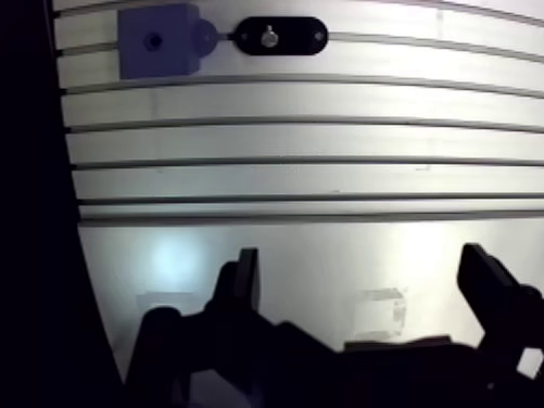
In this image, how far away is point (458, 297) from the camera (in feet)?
1.923

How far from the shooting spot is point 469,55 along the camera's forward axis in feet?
1.486

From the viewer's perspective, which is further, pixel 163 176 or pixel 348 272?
pixel 348 272

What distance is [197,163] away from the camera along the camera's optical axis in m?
0.510

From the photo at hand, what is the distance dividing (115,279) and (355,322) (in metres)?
0.357

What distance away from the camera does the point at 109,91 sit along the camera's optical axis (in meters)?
0.468

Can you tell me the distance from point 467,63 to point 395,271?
0.300 meters

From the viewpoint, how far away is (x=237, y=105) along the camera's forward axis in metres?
0.479

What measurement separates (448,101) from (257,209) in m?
0.280

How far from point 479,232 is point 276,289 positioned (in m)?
0.299

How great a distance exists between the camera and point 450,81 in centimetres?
47.3

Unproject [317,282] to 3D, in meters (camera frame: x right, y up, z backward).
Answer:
(0.063, -0.109, -0.569)

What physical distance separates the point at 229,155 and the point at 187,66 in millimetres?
139

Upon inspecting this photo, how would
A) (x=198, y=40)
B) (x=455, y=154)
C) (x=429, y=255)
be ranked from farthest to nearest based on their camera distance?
1. (x=429, y=255)
2. (x=455, y=154)
3. (x=198, y=40)

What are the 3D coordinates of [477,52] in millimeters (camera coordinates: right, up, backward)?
(256, 192, -453)

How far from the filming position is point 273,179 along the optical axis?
1.694ft

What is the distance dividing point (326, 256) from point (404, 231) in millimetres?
111

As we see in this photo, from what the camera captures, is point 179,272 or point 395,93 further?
point 179,272

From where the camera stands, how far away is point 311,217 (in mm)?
536

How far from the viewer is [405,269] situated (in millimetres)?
563

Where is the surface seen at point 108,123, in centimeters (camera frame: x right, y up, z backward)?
(-20.4, 10.0, -48.3)

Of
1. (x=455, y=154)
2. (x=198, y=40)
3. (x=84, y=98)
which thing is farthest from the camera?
(x=455, y=154)

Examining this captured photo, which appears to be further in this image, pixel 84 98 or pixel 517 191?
pixel 517 191
